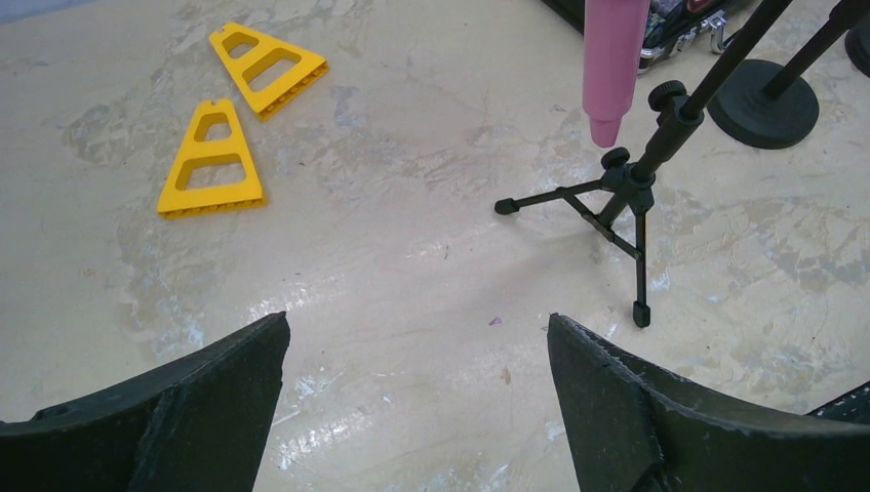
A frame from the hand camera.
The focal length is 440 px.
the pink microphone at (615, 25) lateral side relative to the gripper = right
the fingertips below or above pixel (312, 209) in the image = below
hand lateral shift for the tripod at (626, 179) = right by 14.4 centimetres
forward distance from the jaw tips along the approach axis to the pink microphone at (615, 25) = 16.8 centimetres
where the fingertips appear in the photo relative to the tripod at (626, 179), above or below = below
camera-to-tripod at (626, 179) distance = 32.2 centimetres
